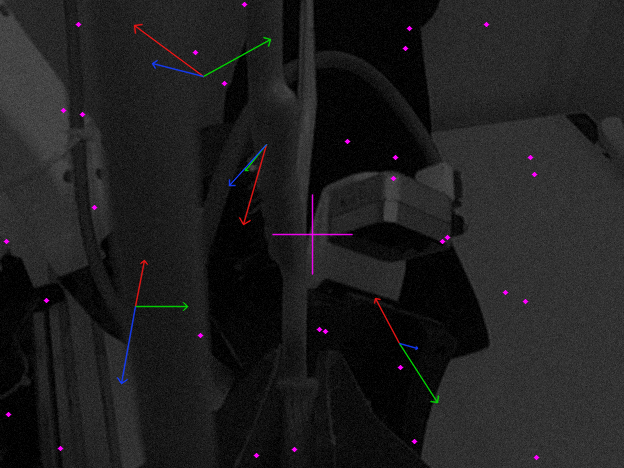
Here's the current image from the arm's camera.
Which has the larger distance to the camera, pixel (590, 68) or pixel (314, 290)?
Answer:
Pixel (590, 68).
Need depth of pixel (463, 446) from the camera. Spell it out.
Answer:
Sixty-one centimetres.
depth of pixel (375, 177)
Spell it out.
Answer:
Thirty centimetres.
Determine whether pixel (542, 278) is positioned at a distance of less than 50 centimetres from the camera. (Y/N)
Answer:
N.
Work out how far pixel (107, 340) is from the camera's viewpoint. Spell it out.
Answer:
Sixty-nine centimetres.
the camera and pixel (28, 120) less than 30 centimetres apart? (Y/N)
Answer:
N.
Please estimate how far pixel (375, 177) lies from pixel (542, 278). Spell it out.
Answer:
Fifty-two centimetres.
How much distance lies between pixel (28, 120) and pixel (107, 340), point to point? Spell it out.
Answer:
Thirty-five centimetres.
